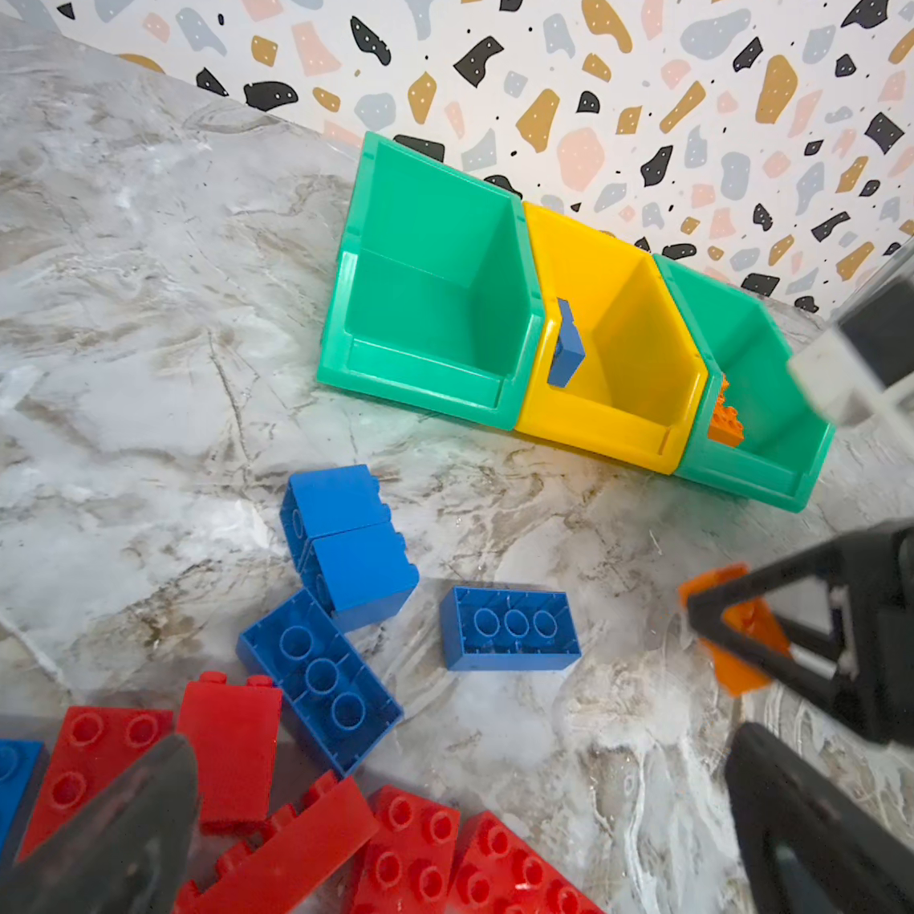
To close up the packing gap between the gripper and the blue brick located at <295, 647>, which direction should the blue brick located at <295, 647> be pushed, as seen from the camera, right or left?
Right
If you were moving the yellow container located at <654, 357> instead, would you move it right or left, as the camera sees it, to put it dead centre?
Left
Measuring the blue brick located at <295, 647>'s sideways offset from the gripper along the camera's left-to-right axis, is it positive or negative?
Negative
